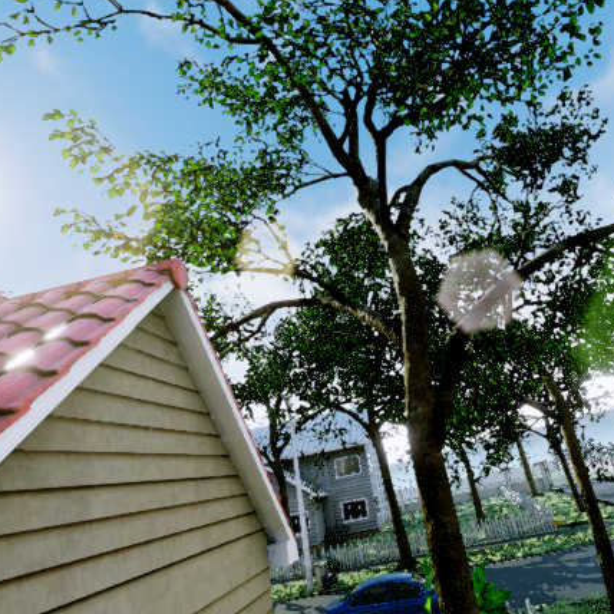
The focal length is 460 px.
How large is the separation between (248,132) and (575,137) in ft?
27.9

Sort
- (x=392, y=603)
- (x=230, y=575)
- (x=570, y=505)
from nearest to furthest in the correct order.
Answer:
(x=230, y=575), (x=392, y=603), (x=570, y=505)

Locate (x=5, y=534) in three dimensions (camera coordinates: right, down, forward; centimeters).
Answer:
(-185, 140, 326)

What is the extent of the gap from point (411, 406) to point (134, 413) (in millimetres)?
3320

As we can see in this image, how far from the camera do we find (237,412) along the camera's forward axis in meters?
6.37

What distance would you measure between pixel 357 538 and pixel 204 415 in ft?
107

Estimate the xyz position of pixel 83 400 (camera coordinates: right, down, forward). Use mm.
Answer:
(-1804, 747, 4129)

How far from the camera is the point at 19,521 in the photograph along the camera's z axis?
3354mm

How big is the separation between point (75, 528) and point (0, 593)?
2.16 ft

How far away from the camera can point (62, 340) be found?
3.85 m

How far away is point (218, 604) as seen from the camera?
5533mm

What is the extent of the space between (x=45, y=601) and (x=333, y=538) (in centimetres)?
3467

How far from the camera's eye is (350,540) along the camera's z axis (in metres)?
34.3

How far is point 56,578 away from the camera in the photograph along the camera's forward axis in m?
3.56

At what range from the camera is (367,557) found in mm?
25703

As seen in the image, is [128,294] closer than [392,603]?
Yes

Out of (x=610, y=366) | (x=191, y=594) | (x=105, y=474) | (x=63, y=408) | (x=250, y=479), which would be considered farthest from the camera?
(x=610, y=366)

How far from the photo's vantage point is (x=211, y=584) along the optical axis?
215 inches

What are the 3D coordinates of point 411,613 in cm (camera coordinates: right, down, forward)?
(295, 827, 1301)

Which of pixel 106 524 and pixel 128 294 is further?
pixel 128 294

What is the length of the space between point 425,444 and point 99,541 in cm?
365

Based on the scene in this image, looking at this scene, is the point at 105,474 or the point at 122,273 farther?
the point at 122,273

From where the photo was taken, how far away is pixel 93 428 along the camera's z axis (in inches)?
165
